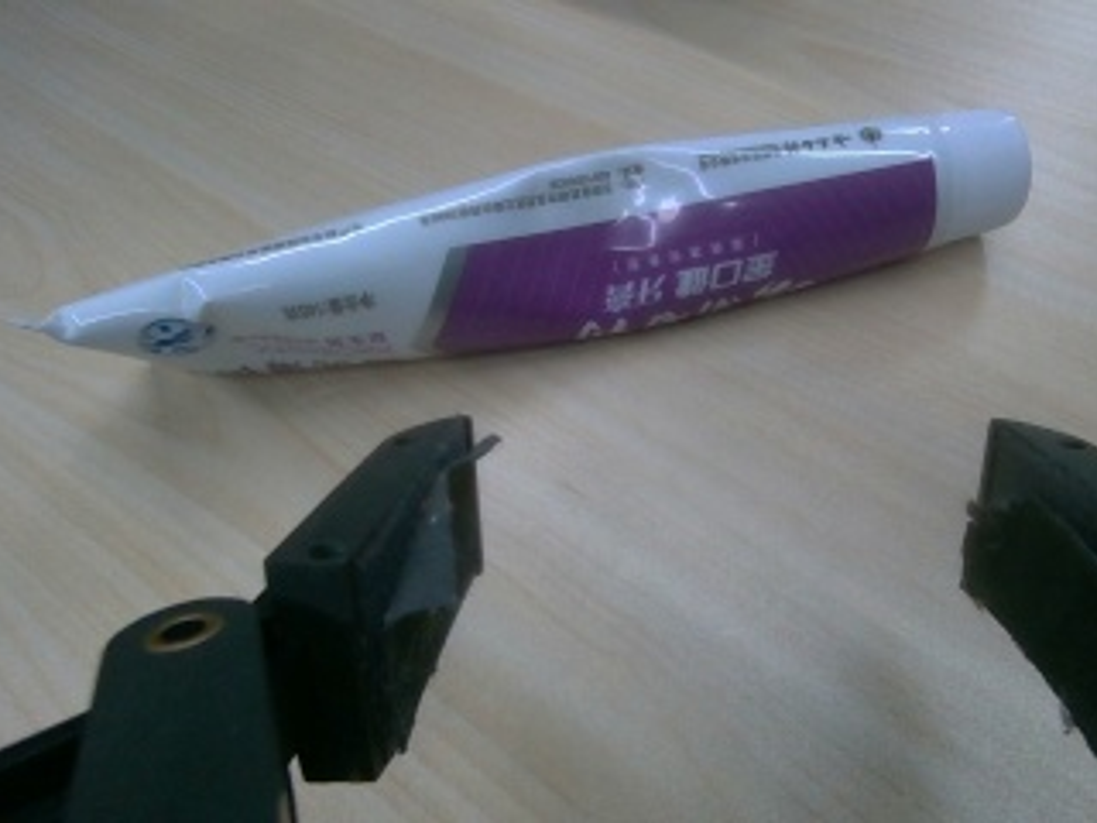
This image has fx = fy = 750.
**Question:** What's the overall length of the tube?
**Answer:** 18.9 centimeters

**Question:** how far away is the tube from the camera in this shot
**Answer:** 15.0 centimeters

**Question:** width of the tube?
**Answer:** 3.5 centimeters

